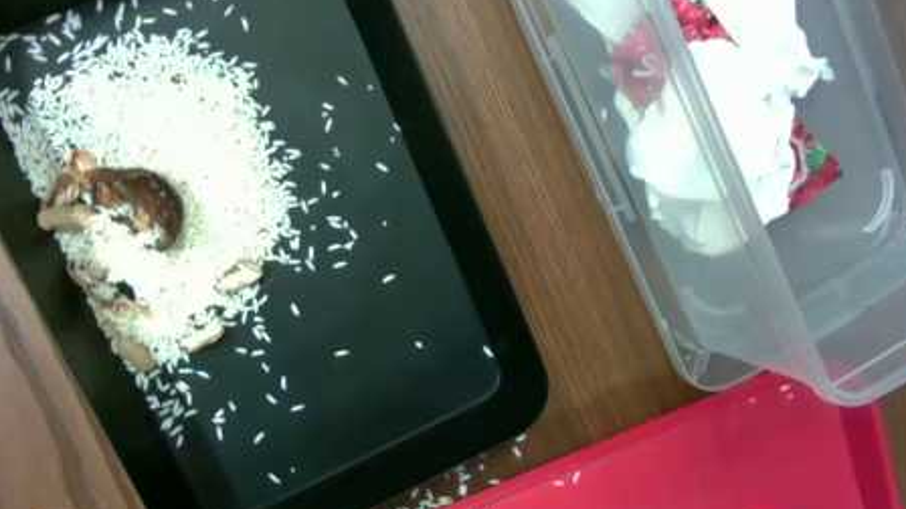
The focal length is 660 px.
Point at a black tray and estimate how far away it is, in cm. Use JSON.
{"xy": [411, 409], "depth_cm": 34.0}
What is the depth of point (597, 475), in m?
0.364
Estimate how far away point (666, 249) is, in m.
0.346
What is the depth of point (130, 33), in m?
0.298
